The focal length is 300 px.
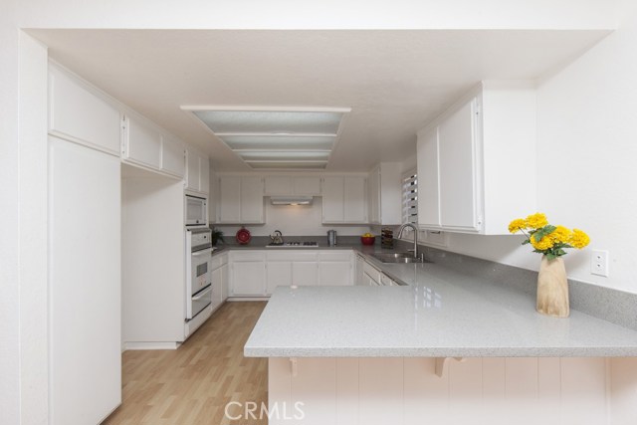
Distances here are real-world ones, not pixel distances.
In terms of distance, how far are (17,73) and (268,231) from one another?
4205 millimetres

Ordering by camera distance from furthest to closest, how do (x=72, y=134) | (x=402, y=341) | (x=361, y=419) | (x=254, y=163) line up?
(x=254, y=163)
(x=72, y=134)
(x=361, y=419)
(x=402, y=341)

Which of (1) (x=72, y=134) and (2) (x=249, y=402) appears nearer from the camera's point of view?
(1) (x=72, y=134)

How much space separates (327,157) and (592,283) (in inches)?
111

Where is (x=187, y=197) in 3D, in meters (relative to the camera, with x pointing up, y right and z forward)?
(0.16, -1.39, 3.20)

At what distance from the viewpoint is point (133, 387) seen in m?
2.38

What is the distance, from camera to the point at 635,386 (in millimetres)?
1202

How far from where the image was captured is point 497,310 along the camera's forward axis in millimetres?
1434

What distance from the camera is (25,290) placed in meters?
1.33

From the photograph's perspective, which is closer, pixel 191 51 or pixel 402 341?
pixel 402 341

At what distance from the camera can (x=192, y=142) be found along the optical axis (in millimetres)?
3082

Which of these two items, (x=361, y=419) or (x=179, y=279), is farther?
(x=179, y=279)

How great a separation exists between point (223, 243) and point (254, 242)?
0.52 meters

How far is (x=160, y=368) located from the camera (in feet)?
8.75

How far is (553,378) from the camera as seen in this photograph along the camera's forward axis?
1.32 metres

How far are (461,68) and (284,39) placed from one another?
917 millimetres

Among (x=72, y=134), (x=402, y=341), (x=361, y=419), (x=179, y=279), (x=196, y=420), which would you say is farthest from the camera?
(x=179, y=279)

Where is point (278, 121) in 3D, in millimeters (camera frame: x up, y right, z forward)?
(708, -315, 2354)

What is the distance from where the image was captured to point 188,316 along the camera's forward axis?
3.13 meters

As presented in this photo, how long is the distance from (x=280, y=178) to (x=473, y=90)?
362cm

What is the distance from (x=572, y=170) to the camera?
1466 millimetres

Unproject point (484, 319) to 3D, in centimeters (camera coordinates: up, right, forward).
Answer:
(-46, 71, 129)

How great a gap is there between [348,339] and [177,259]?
2.47 metres
